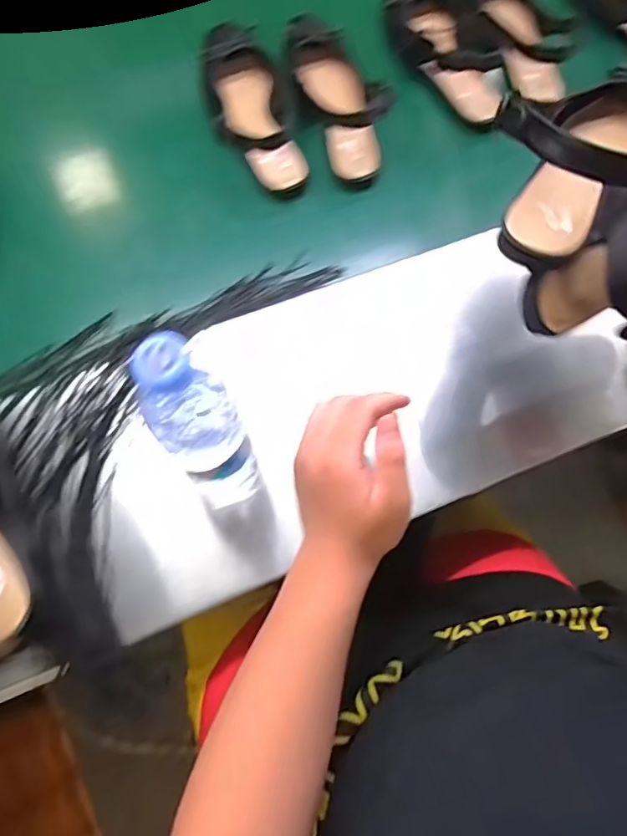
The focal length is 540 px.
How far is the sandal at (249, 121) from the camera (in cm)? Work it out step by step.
Opposite edges: (220, 23), (278, 198)
Actual size ≈ 20.9 cm
Apparent size = √((278 − 220)² + (198 − 23)²) = 184 px
Distance from the camera = focal length × actual size / apparent size = 540 × 20.9 / 184 = 61.3 cm
